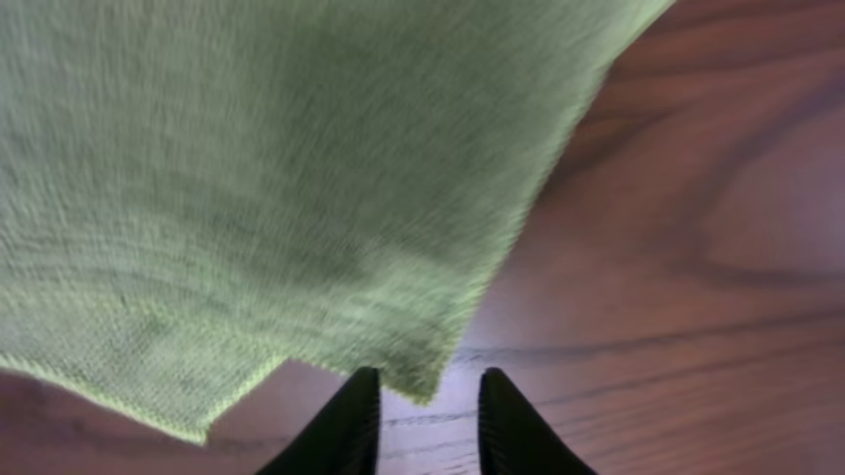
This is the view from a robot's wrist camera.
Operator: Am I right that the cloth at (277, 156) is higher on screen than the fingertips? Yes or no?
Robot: Yes.
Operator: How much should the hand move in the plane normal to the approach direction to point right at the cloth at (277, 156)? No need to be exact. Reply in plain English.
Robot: To line the gripper up with the cloth at (277, 156) in its own frame, it should move 4 cm to the left and 4 cm up.
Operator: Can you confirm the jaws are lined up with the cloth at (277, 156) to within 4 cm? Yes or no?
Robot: no
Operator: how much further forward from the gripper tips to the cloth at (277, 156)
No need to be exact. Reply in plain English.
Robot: The gripper's remaining advance to be level with the cloth at (277, 156) is 4 cm.
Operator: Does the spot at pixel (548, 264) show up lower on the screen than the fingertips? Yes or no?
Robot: No.
